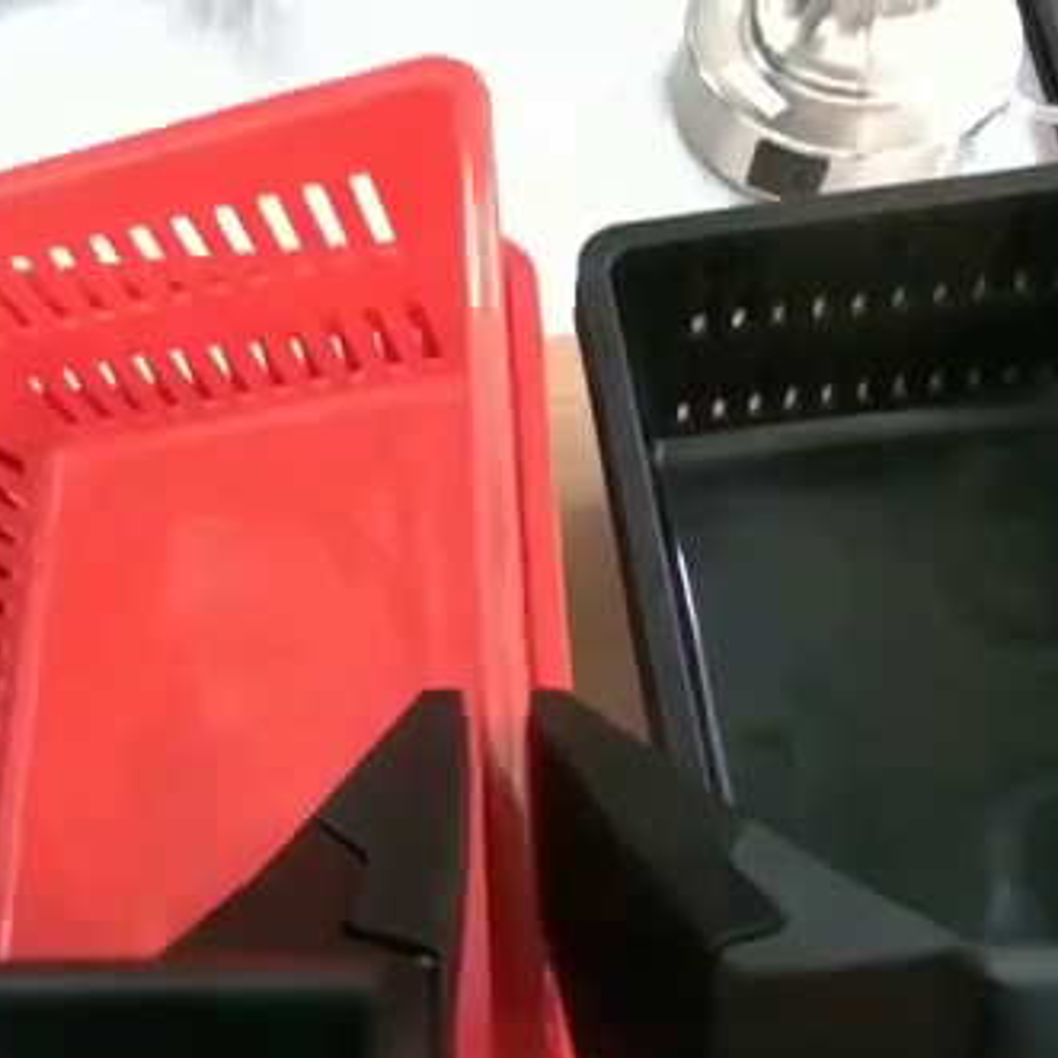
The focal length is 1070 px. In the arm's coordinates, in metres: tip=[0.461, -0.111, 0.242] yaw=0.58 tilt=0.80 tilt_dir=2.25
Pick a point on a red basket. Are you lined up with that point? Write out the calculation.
Red basket: pixel (135, 516)
Where the gripper would land if lowered straight down: (548, 968)
Gap right in the image: about -0.079 m
Gap up in the image: about 0.073 m
Image right, in the arm's axes = (cos(yaw), sin(yaw)) = (cos(0.58), sin(0.58)) = (0.836, 0.548)
Image up, in the arm's axes = (-sin(yaw), cos(yaw)) = (-0.548, 0.836)
Move = gap right * image right + gap up * image up = -0.079 * (0.836, 0.548) + 0.073 * (-0.548, 0.836) = (-0.106, 0.018) m
Target = tip + move = (0.461, -0.111) + (-0.106, 0.018) = (0.355, -0.093) m
Distance to move = sqrt((-0.106)^2 + 0.018^2) = 0.108 m
Lined up (within 0.02 m)? 0.108 >= 0.02, so no
